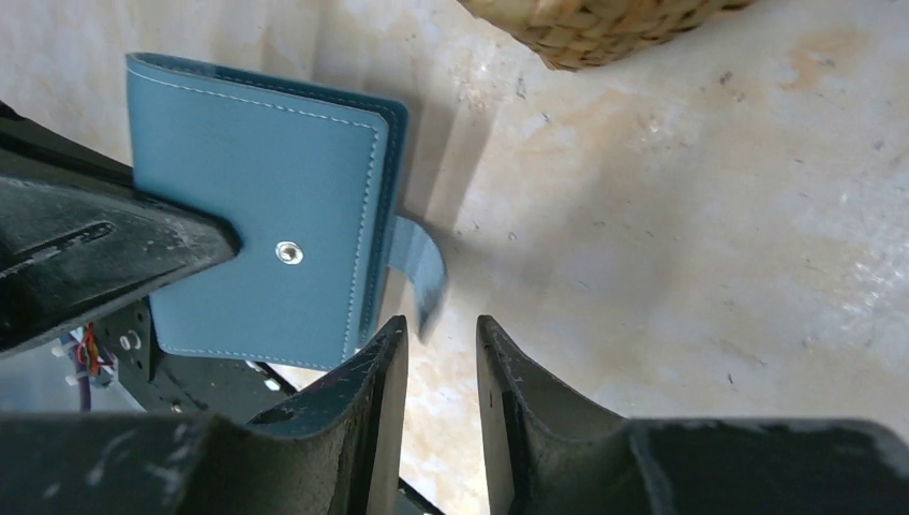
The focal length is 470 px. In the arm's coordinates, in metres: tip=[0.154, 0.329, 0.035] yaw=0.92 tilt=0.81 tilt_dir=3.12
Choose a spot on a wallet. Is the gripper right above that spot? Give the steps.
Wallet: at (269, 150)
Spot straight below the gripper: (477, 303)
Error right in the picture ~ -0.043 m
Error up in the picture ~ 0.054 m
Picture right, in the arm's axes = (cos(yaw), sin(yaw)) = (cos(0.92), sin(0.92)) = (0.606, 0.796)
Picture up, in the arm's axes = (-sin(yaw), cos(yaw)) = (-0.796, 0.606)
Move = error right * picture right + error up * picture up = -0.043 * (0.606, 0.796) + 0.054 * (-0.796, 0.606) = (-0.069, -0.002) m
Goal = tip + move = (0.154, 0.329) + (-0.069, -0.002) = (0.085, 0.327) m
Distance to move = sqrt((-0.069)**2 + (-0.002)**2) = 0.069 m
Lined up (within 0.02 m)? 0.069 >= 0.02, so no
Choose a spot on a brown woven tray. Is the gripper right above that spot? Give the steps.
Brown woven tray: at (582, 32)
Spot straight below the gripper: (477, 303)
Error right in the picture ~ 0.046 m
Error up in the picture ~ 0.077 m
Picture right, in the arm's axes = (cos(yaw), sin(yaw)) = (cos(0.92), sin(0.92)) = (0.606, 0.796)
Picture up, in the arm's axes = (-sin(yaw), cos(yaw)) = (-0.796, 0.606)
Move = error right * picture right + error up * picture up = 0.046 * (0.606, 0.796) + 0.077 * (-0.796, 0.606) = (-0.033, 0.083) m
Goal = tip + move = (0.154, 0.329) + (-0.033, 0.083) = (0.121, 0.412) m
Distance to move = sqrt((-0.033)**2 + 0.083**2) = 0.089 m
Lined up (within 0.02 m)? 0.089 >= 0.02, so no
